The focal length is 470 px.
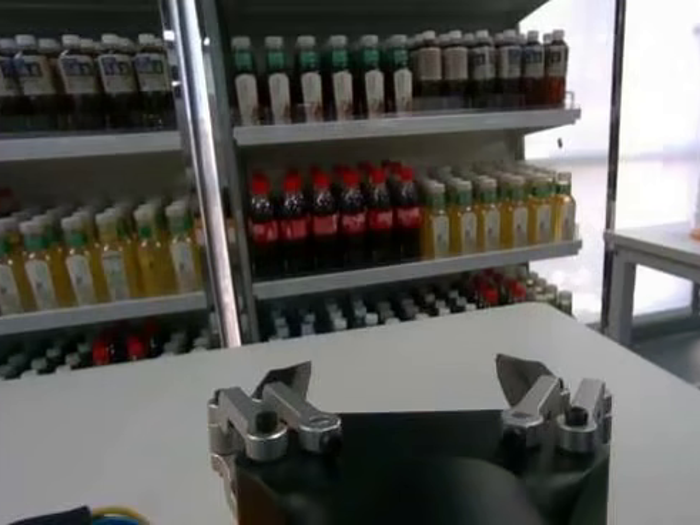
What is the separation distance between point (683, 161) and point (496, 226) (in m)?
1.36

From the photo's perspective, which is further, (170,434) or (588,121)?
(588,121)

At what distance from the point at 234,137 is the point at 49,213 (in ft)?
1.54

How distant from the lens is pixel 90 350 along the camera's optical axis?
1.23 metres

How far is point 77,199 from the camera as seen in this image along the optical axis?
4.461ft

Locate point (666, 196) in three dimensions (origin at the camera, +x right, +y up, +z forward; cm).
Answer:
(141.2, 29.7, 198.0)

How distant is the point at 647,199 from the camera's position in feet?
6.45

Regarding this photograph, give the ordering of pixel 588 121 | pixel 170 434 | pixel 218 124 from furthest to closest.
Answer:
1. pixel 588 121
2. pixel 218 124
3. pixel 170 434

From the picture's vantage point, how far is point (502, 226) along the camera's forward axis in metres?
1.23

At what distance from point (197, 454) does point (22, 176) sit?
1.23 metres

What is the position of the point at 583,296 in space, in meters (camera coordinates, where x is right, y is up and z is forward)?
(0.976, -0.140, 1.886)

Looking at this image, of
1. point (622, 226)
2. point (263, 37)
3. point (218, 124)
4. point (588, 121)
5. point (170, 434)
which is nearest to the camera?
point (170, 434)

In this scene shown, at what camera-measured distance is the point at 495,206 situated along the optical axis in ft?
3.96

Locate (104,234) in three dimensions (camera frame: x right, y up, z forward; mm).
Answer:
(-535, 61, 1089)

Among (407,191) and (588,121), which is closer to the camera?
(407,191)

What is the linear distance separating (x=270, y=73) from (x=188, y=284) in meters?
0.52

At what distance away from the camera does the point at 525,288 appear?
49.92 inches

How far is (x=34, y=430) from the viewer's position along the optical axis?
0.48 meters

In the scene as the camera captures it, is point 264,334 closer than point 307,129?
No

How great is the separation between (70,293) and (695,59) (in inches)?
93.88

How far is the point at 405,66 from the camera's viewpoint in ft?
3.76

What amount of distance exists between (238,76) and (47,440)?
84.8 cm

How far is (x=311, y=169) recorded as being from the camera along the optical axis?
4.375 ft
